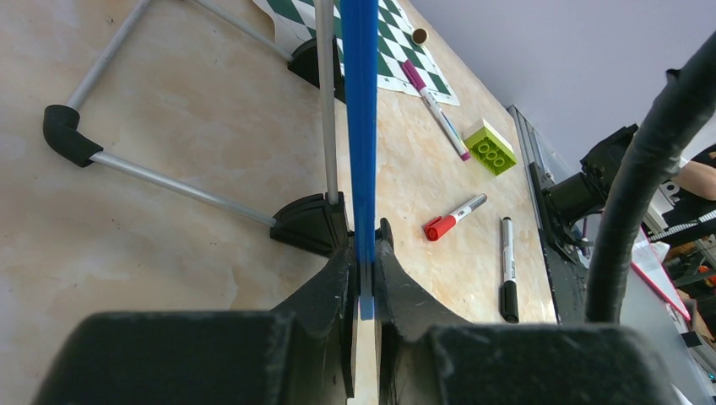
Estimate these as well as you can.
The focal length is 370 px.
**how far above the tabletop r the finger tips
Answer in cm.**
Approximately 5 cm.

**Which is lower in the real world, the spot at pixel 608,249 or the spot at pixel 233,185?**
The spot at pixel 233,185.

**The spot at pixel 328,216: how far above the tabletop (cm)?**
Approximately 3 cm.

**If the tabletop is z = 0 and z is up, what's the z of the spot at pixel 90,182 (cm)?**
Approximately 0 cm.

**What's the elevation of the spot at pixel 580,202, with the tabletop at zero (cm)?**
Approximately 5 cm.

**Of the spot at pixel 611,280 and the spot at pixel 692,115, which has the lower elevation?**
The spot at pixel 611,280.

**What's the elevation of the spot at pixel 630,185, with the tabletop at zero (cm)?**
Approximately 14 cm.

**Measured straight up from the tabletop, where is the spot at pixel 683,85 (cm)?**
Approximately 16 cm.

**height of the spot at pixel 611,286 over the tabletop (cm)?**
Approximately 13 cm.

